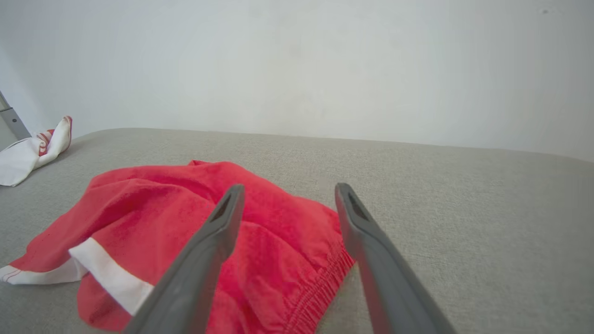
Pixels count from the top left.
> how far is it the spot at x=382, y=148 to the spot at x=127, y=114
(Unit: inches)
32.0
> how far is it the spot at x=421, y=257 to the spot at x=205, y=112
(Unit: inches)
25.8
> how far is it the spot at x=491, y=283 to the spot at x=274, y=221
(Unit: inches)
6.7
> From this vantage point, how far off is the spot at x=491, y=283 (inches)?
6.5
